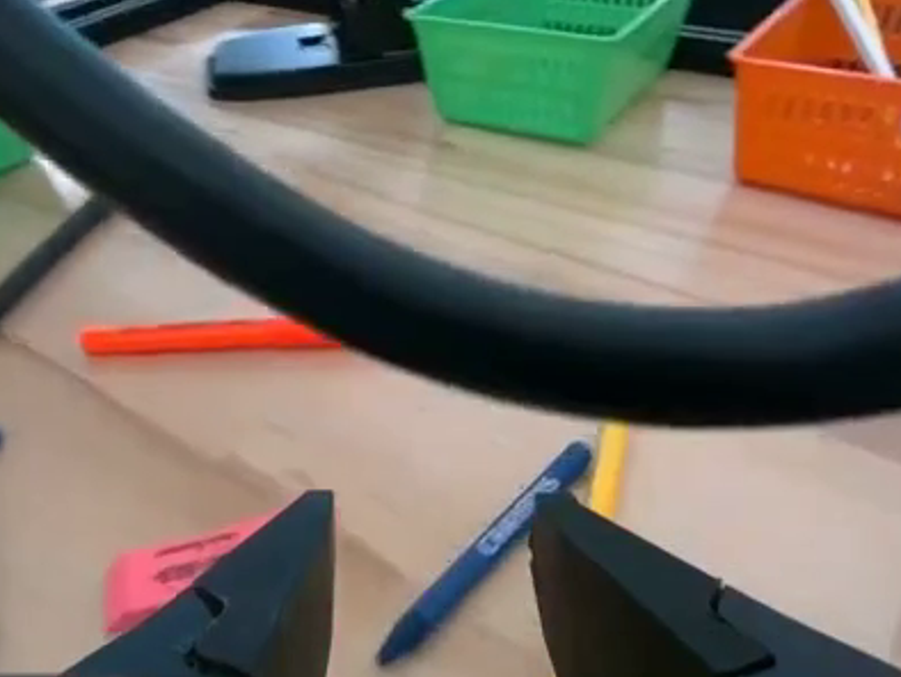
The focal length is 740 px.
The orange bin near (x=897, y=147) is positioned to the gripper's right.
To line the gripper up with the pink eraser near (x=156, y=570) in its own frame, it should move 67 millimetres to the left and 57 millimetres down.
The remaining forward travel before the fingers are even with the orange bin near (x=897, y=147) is 206 millimetres.
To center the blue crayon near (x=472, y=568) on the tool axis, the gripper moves 15 millimetres to the right and 54 millimetres down.
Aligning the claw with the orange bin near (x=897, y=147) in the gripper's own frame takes 194 millimetres to the right and 44 millimetres up.
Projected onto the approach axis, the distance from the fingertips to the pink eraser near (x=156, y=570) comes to 71 millimetres.
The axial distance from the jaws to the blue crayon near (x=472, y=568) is 68 millimetres.
